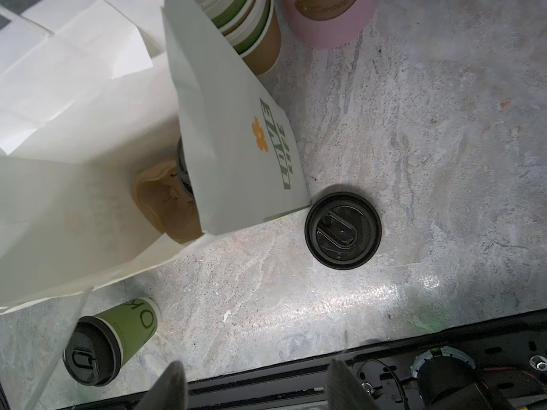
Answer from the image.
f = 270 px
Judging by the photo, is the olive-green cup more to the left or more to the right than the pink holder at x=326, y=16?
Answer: Left.
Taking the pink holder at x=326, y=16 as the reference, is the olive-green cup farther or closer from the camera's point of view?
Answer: Farther.
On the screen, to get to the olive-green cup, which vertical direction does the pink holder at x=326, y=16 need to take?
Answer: Down.
